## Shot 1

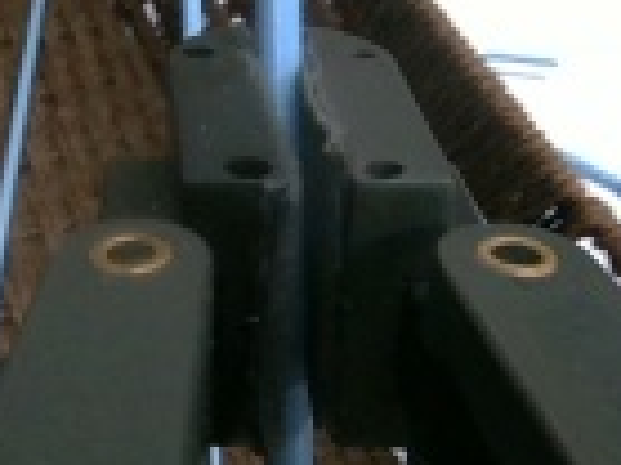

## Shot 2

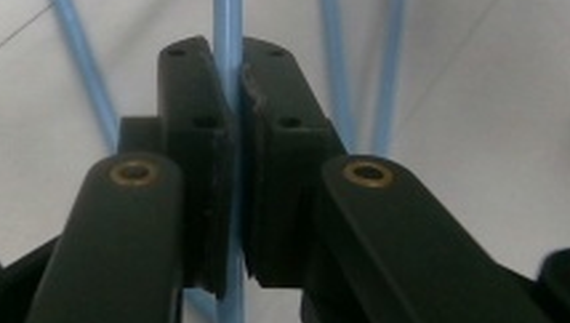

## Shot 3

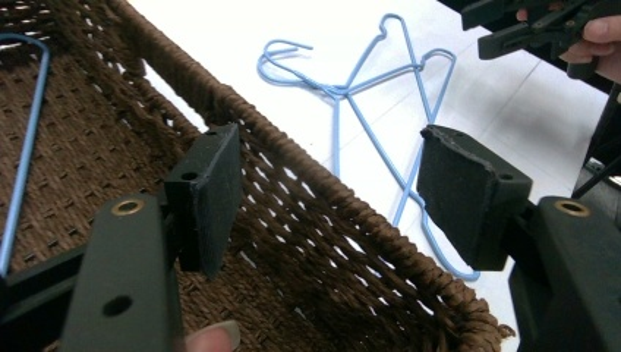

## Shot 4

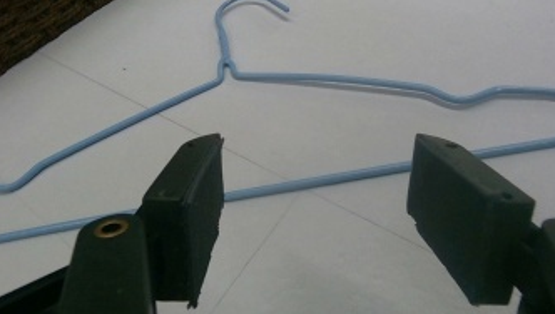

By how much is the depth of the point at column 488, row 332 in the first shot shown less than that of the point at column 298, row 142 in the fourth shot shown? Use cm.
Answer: 13.8 cm
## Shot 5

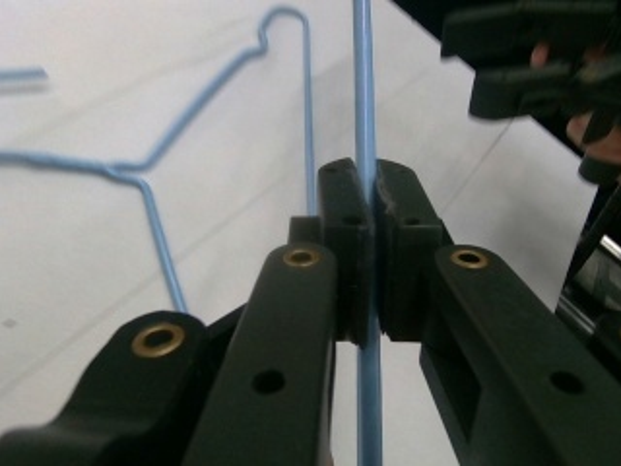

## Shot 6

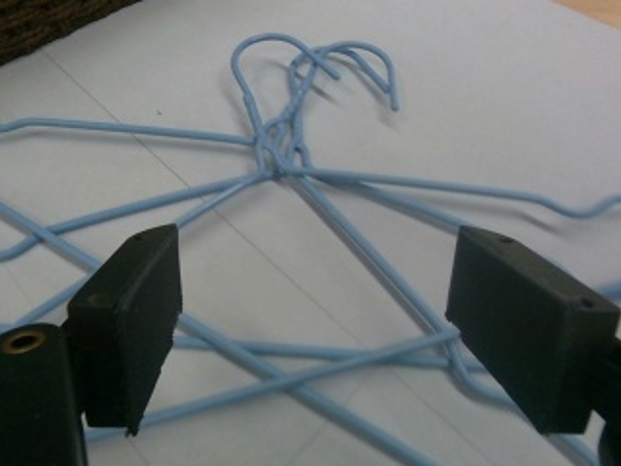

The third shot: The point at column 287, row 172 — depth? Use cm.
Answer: 14.5 cm
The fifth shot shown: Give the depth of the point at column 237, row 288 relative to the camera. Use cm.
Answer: 22.0 cm
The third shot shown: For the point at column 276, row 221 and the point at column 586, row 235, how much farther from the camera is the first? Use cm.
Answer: 10.1 cm
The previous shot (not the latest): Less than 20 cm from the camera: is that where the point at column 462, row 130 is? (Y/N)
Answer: N
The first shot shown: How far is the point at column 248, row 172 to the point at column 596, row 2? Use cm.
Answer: 47.2 cm
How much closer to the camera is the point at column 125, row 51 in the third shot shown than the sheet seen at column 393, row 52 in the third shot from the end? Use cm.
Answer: 4.6 cm
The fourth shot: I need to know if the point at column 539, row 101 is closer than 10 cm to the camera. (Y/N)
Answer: N
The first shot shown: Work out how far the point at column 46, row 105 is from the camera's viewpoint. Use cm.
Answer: 32.3 cm
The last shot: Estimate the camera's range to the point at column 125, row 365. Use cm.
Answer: 6.8 cm
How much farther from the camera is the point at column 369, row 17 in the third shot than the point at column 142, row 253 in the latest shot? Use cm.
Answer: 37.8 cm
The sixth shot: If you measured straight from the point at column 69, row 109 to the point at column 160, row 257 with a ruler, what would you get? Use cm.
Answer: 20.7 cm
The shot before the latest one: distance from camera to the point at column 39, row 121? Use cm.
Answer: 22.8 cm
